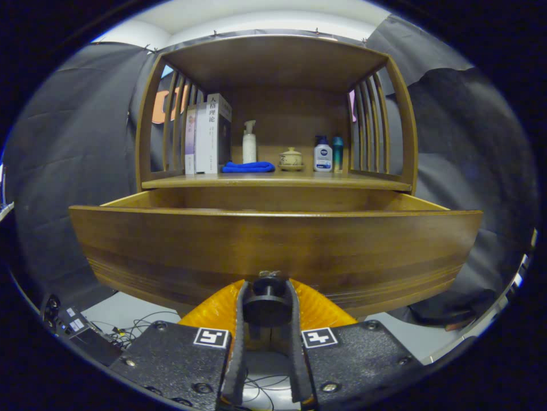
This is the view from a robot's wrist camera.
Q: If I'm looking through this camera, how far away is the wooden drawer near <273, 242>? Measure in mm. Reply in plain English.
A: The wooden drawer near <273, 242> sits 139 mm from the camera.
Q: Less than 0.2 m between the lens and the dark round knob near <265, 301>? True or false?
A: true
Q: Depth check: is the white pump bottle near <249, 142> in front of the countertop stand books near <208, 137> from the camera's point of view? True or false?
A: false
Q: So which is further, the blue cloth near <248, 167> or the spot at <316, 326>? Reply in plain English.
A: Of the blue cloth near <248, 167> and the spot at <316, 326>, the one with the larger depth is the blue cloth near <248, 167>.
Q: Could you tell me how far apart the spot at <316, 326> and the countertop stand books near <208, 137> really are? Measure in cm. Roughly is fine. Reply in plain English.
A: The real-world distance between the spot at <316, 326> and the countertop stand books near <208, 137> is approximately 53 cm.
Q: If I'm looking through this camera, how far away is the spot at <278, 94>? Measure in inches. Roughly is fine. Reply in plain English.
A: Seen from the camera, the spot at <278, 94> lies at a depth of 22 in.
